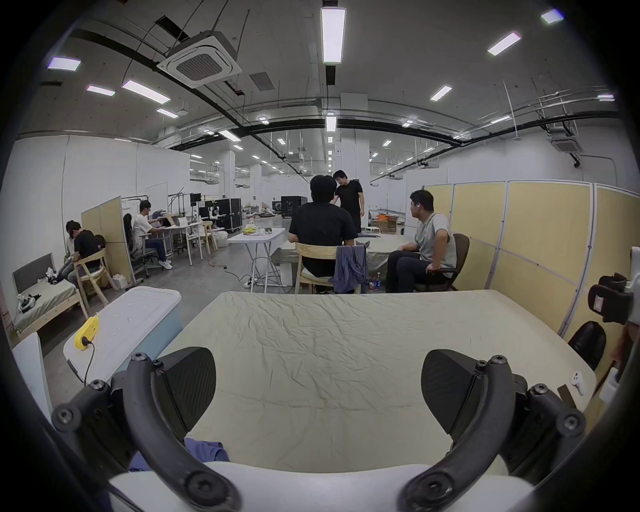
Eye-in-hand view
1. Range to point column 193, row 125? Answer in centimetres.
Somewhere near 496 centimetres.
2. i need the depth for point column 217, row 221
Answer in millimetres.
Roughly 5812 millimetres from the viewpoint.
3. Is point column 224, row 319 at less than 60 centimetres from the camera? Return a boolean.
False
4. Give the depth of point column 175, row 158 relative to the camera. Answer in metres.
Somewhere near 4.29 metres.
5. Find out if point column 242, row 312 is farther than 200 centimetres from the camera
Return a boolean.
False
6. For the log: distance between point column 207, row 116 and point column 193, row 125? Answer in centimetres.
Around 63 centimetres.
